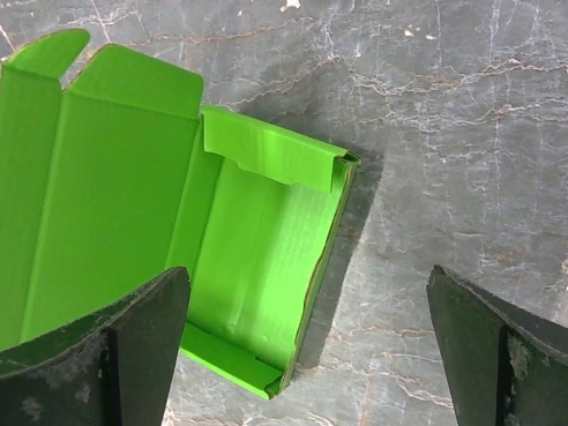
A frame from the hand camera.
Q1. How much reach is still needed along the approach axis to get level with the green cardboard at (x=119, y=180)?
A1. Approximately 53 millimeters

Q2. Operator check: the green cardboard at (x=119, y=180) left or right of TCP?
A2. Left

